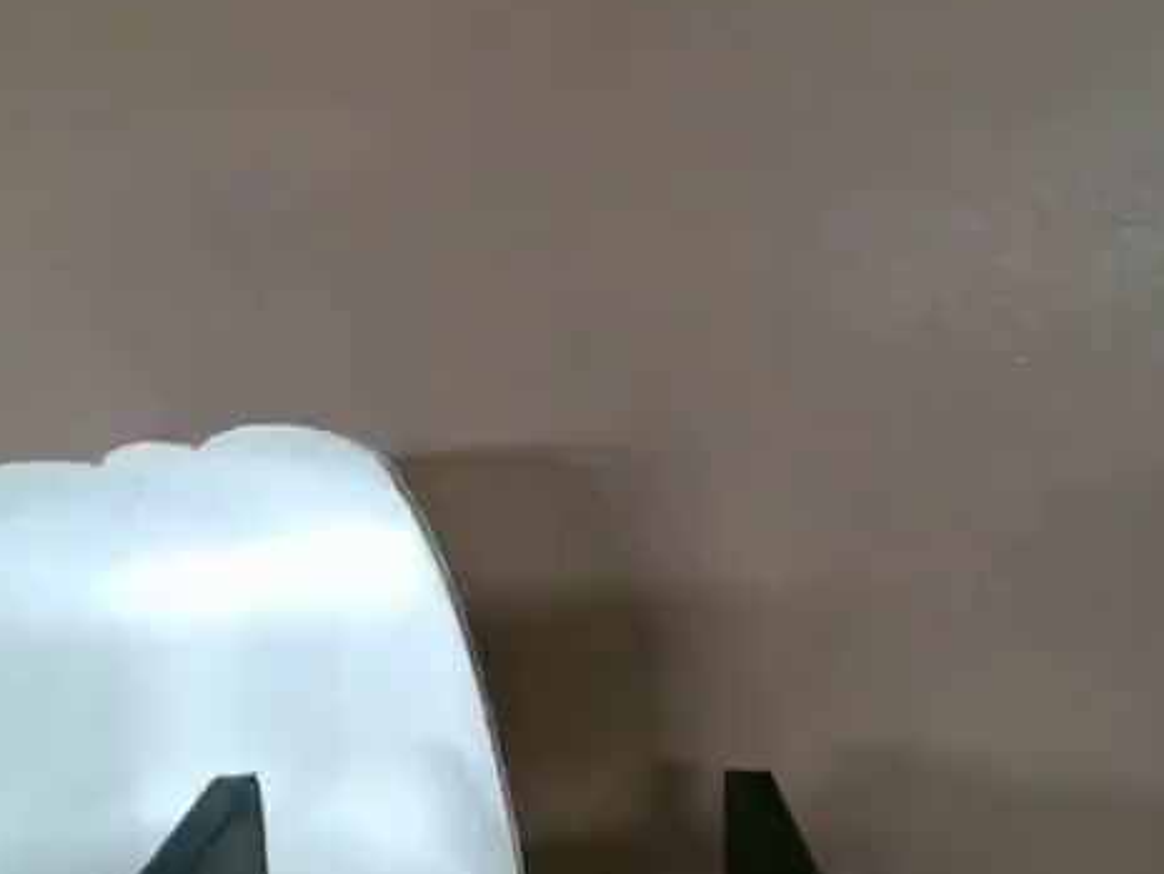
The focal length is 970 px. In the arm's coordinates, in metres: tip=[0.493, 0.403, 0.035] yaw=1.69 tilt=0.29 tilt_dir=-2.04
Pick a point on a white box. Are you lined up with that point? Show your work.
White box: at (173, 702)
Where the gripper would land: (521, 774)
Offset right in the picture ≈ -0.059 m
Offset up in the picture ≈ 0.012 m
Picture right, in the arm's axes = (cos(yaw), sin(yaw)) = (cos(1.69), sin(1.69)) = (-0.119, 0.993)
Picture up, in the arm's axes = (-sin(yaw), cos(yaw)) = (-0.993, -0.119)
Move = offset right × picture right + offset up × picture up = -0.059 × (-0.119, 0.993) + 0.012 × (-0.993, -0.119) = (-0.005, -0.060) m
New position = tip + move = (0.493, 0.403) + (-0.005, -0.060) = (0.488, 0.343) m
Length of the move = √((-0.005)² + (-0.060)²) = 0.060 m
Lined up (within 0.02 m)? 0.060 ≥ 0.02, so no
